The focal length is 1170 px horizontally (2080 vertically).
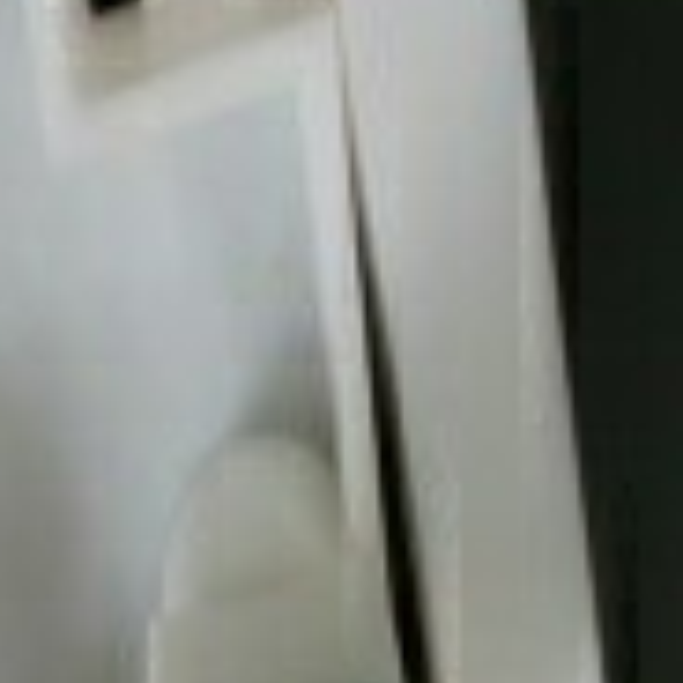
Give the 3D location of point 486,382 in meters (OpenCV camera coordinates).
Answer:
(0.018, 0.003, 0.150)

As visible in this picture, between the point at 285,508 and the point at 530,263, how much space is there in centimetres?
3.7

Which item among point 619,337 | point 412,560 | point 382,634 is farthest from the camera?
point 619,337

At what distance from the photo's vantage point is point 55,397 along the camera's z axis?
0.564ft

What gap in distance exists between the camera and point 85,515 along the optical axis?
0.577ft

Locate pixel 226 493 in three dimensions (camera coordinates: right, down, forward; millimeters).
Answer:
(-16, 12, 165)

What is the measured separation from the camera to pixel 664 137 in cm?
17.8

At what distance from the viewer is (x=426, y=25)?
0.141m

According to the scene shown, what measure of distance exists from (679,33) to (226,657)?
0.084 m

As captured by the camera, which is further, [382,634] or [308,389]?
[308,389]

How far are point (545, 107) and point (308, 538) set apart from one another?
51 millimetres

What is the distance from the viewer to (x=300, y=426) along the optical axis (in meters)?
0.176

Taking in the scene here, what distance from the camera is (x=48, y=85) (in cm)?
13.6

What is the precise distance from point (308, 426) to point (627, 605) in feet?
0.183

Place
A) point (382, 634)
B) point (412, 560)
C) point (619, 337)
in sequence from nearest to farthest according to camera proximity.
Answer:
point (382, 634) → point (412, 560) → point (619, 337)

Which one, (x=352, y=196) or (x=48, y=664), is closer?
(x=352, y=196)

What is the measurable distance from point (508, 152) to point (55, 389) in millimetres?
70

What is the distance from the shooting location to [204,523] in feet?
0.540

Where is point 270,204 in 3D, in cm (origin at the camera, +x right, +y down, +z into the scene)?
(-1.0, -1.1, 17.0)

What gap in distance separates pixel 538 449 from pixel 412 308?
0.066 feet

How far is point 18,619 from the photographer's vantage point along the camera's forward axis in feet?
0.583

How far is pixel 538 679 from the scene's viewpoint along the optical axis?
0.160 metres
